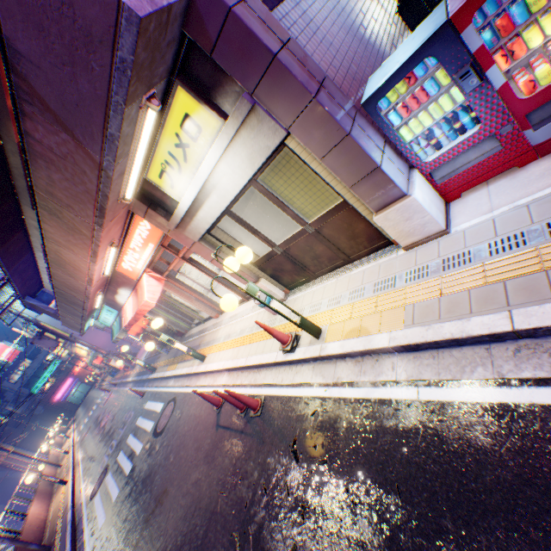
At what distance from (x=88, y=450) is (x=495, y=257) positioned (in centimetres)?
2616

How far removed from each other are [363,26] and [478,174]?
3.96 m

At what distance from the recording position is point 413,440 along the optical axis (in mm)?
3021

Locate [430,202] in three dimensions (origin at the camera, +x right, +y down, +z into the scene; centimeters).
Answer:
(221, -104, 395)

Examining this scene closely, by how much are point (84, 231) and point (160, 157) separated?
2.42 metres

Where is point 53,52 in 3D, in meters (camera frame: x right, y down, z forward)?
(-2.21, -2.22, 2.74)

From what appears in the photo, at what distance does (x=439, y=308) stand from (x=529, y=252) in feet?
3.46

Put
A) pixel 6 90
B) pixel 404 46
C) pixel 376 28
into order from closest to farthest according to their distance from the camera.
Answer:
pixel 404 46 → pixel 6 90 → pixel 376 28

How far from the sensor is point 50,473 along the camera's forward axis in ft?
78.3

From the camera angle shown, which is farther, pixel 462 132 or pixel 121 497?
pixel 121 497

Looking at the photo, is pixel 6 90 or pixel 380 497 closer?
pixel 380 497

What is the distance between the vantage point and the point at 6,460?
105ft

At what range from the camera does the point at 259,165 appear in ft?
13.5

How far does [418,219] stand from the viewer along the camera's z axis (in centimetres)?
396

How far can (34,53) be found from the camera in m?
2.82

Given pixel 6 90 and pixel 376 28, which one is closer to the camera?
pixel 6 90

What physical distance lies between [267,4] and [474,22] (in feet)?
7.73

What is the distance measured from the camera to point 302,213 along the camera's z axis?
345 inches

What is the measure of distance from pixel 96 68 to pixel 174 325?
40.8 ft

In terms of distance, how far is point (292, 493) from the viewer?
3.89 m

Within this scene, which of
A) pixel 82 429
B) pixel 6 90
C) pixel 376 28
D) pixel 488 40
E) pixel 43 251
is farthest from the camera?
pixel 82 429

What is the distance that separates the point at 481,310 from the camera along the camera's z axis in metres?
3.01

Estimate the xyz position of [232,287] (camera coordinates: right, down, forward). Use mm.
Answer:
(-1408, 412, 9102)
